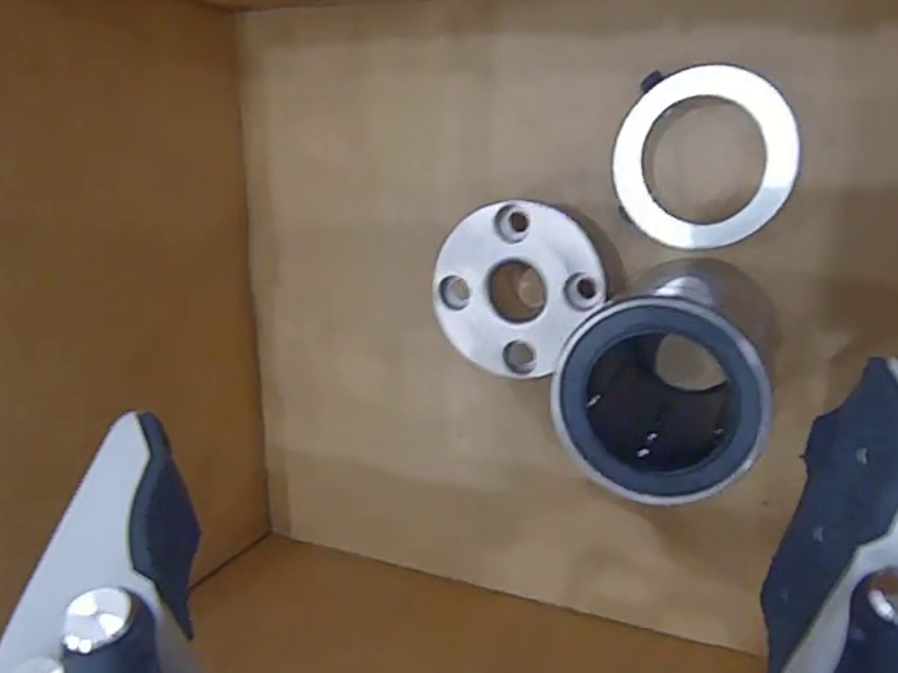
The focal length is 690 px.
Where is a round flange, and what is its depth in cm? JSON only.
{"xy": [520, 271], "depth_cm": 22.8}
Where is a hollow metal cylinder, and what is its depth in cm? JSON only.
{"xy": [662, 405], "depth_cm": 18.7}
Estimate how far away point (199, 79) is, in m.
0.249
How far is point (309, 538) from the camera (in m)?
0.312
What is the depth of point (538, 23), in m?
0.213
